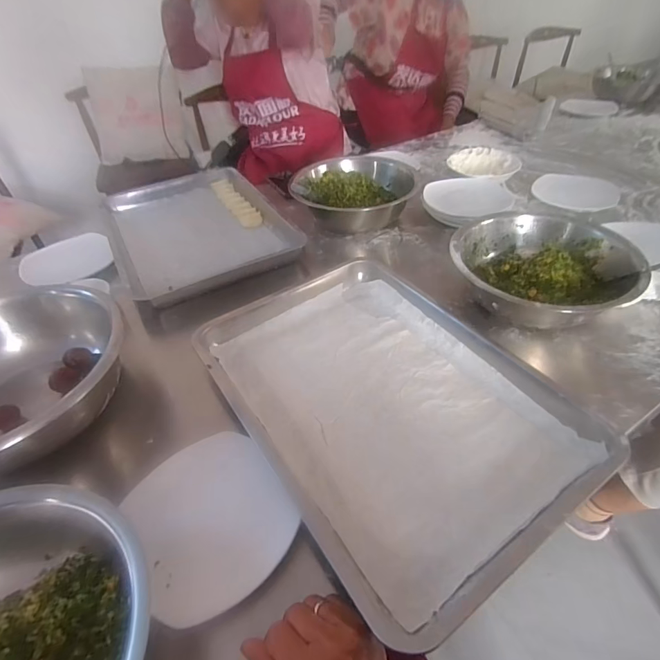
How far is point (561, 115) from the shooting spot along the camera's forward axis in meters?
1.445

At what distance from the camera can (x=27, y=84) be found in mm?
1776

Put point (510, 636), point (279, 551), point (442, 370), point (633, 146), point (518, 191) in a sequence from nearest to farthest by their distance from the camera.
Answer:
point (279, 551) → point (442, 370) → point (510, 636) → point (518, 191) → point (633, 146)

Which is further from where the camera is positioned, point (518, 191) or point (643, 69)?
point (643, 69)

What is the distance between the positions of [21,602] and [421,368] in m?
0.510

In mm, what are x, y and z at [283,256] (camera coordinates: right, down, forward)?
(-90, -141, 779)

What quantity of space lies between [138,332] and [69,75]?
68.55 inches

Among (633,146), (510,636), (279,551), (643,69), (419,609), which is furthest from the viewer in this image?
(643,69)

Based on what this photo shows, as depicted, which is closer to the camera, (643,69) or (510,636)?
(510,636)

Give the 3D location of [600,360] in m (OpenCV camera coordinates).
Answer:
(0.403, 0.047, 0.576)

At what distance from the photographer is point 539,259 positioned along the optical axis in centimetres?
64.9

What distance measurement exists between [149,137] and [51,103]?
434 mm

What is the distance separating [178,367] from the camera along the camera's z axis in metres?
0.720

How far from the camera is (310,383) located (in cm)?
57.0

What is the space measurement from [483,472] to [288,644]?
0.885 feet

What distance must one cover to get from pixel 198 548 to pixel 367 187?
32.50 inches

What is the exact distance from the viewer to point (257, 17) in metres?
1.216

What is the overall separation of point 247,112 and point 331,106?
28.6cm

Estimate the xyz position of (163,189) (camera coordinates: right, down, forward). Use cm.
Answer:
(-42.7, -35.9, 104.8)

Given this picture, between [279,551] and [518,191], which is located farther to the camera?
[518,191]

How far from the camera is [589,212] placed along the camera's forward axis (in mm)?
883

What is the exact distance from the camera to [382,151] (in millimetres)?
1236

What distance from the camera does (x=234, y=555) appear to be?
40.6 centimetres
